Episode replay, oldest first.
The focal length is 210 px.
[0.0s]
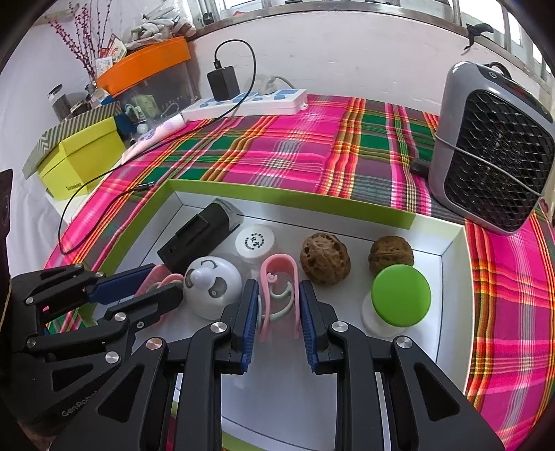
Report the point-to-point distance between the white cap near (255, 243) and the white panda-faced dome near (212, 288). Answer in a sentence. The distance separating the white cap near (255, 243) and the white panda-faced dome near (212, 288) is roughly 39 mm.
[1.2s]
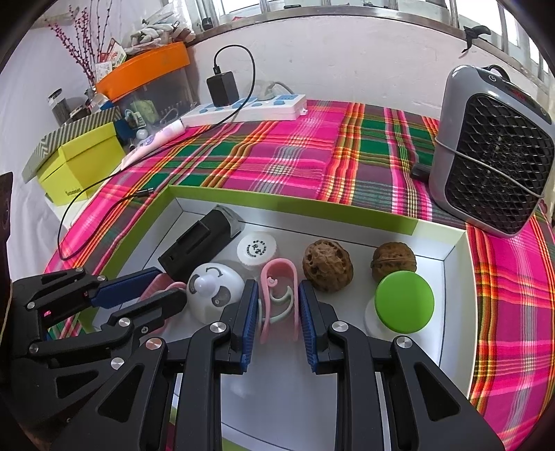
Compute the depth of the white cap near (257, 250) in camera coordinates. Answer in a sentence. The white cap near (257, 250) appears at a camera distance of 135 mm.
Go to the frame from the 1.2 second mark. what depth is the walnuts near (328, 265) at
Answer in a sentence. Measured from the camera, the walnuts near (328, 265) are 112 mm away.
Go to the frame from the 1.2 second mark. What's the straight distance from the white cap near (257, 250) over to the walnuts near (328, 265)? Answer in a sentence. Measured point to point, the white cap near (257, 250) and the walnuts near (328, 265) are 46 mm apart.
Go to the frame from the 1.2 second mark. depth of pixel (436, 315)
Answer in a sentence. As far as I can tell, pixel (436, 315) is 100 mm from the camera.
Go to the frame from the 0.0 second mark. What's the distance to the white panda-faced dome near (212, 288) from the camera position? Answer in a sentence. The white panda-faced dome near (212, 288) has a depth from the camera of 119 mm.
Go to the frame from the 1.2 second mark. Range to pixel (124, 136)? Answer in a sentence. The z-distance from the camera to pixel (124, 136) is 426 mm.
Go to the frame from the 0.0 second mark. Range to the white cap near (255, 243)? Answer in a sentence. The estimated depth of the white cap near (255, 243) from the camera is 136 mm.
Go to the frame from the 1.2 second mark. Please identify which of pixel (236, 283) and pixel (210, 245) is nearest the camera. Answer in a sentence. Depth-wise, of pixel (236, 283) and pixel (210, 245), the nearer is pixel (236, 283).
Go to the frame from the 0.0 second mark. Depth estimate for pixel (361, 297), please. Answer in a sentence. The depth of pixel (361, 297) is 120 mm.
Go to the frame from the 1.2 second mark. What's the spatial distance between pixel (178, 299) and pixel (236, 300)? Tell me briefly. Straight-line distance, pixel (178, 299) to pixel (236, 300): 41 mm.
